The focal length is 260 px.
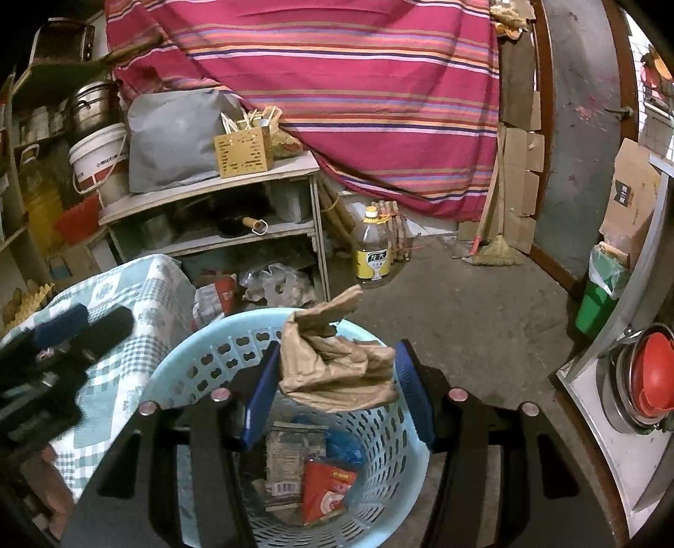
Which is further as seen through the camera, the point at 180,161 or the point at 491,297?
the point at 491,297

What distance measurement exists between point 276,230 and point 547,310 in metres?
1.190

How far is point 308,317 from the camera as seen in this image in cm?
10.5

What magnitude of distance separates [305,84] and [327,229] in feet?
2.030

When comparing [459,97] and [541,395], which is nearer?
[541,395]

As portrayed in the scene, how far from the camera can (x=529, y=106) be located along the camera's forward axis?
0.858m

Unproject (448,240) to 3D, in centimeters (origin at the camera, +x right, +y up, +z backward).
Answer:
(64.8, 21.4, -141.4)

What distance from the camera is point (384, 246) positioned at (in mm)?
1044

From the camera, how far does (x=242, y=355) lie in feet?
0.907

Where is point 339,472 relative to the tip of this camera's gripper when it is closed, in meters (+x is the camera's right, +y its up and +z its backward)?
(0.000, -0.201, -0.120)

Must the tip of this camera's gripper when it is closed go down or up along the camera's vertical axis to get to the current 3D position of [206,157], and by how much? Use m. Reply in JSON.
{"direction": "up", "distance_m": 0.404}

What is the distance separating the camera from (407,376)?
0.098 metres

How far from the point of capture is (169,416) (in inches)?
2.49

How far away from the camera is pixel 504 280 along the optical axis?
1.088 meters

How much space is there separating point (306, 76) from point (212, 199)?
24.89 inches

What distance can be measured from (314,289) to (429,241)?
2.517 feet

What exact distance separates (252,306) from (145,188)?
2.186ft

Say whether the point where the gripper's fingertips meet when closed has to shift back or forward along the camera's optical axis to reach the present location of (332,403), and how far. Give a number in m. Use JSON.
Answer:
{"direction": "back", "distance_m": 0.033}

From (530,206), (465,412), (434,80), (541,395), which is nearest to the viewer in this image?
(465,412)

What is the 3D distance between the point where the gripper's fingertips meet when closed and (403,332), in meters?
0.819

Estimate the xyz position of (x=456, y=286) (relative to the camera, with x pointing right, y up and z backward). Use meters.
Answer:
(0.533, -0.046, -1.082)

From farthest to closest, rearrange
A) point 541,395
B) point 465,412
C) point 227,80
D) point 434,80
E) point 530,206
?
point 530,206
point 434,80
point 227,80
point 541,395
point 465,412

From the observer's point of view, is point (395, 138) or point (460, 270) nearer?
point (395, 138)

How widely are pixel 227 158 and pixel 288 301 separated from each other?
0.573m

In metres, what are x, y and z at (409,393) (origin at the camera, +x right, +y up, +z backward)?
(0.028, -0.046, -0.091)

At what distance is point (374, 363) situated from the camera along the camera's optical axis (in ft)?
0.332

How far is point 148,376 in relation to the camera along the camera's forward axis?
0.717ft
